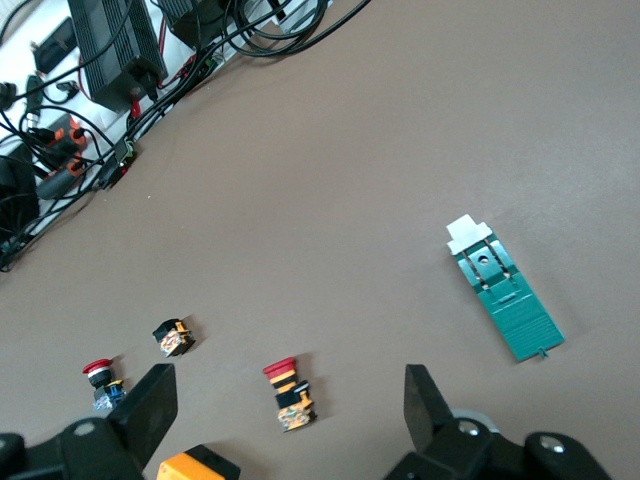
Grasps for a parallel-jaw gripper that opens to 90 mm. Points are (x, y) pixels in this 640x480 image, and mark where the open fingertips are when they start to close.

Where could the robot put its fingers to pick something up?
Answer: [[179, 314], [186, 356]]

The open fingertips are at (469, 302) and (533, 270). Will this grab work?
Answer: Yes

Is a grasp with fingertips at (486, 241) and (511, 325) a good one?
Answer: No

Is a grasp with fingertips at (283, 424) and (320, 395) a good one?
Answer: Yes

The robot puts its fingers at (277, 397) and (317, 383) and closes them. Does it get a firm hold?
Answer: Yes

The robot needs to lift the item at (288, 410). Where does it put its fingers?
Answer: [[287, 352], [303, 430]]

